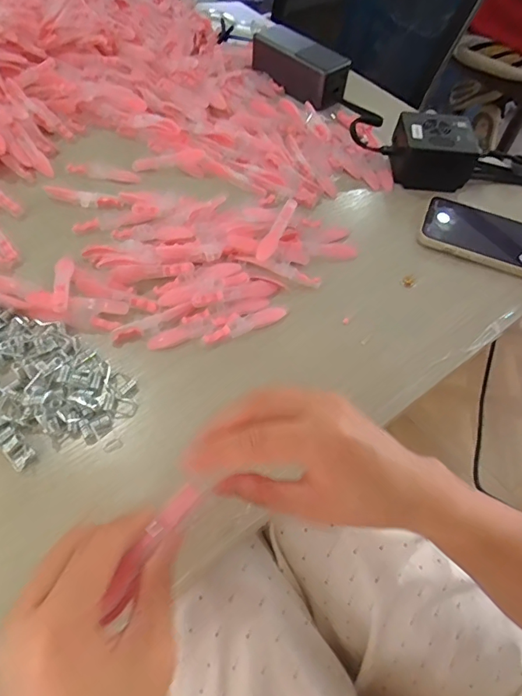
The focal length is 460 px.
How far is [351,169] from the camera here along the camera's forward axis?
513mm

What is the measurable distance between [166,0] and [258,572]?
78.5 centimetres

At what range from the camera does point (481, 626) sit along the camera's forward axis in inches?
14.50

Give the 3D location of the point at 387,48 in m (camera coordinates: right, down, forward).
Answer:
(0.448, -1.066, 1.651)

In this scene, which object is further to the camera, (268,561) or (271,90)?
(271,90)

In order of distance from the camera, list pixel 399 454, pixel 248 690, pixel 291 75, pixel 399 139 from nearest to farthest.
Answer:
pixel 399 454, pixel 248 690, pixel 399 139, pixel 291 75

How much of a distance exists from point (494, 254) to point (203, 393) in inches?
11.90

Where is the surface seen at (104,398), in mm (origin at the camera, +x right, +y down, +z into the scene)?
(-116, 37, 344)

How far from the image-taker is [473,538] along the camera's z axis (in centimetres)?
26.4

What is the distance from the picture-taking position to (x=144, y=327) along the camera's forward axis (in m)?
0.38

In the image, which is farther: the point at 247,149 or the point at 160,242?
the point at 247,149

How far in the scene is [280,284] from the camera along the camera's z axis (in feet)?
1.35

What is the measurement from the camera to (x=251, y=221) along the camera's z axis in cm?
43.7

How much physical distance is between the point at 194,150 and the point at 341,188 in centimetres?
16.5

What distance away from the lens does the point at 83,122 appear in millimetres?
535

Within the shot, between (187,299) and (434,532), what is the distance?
0.25 metres

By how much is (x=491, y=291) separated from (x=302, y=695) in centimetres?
36.5

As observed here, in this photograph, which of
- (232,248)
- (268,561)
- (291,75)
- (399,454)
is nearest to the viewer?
(399,454)

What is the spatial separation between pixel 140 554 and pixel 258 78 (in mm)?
591

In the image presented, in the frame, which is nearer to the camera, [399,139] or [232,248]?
[232,248]

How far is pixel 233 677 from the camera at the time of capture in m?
0.32

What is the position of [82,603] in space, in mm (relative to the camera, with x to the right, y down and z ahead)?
(-72, 103, 189)

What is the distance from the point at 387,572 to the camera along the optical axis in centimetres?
34.8
